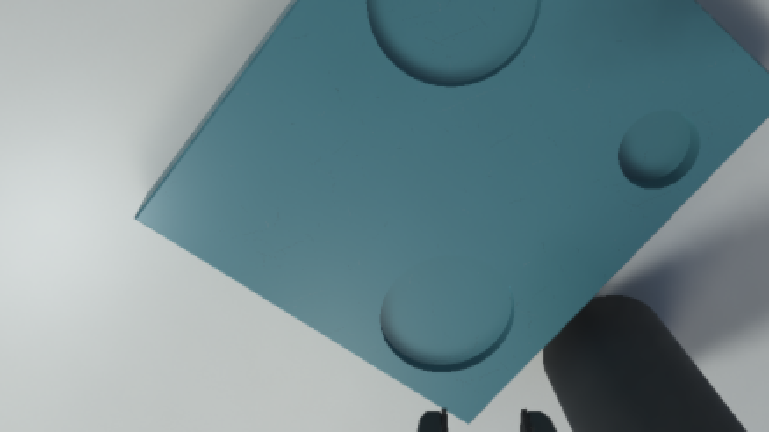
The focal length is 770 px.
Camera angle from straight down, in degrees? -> about 25°
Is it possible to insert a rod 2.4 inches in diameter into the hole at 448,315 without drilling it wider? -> no
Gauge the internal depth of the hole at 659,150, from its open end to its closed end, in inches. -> about 0.2 inches
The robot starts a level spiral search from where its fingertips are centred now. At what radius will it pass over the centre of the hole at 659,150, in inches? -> about 2.2 inches
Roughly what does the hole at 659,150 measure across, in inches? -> about 0.7 inches
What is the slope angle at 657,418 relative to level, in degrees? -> about 90°
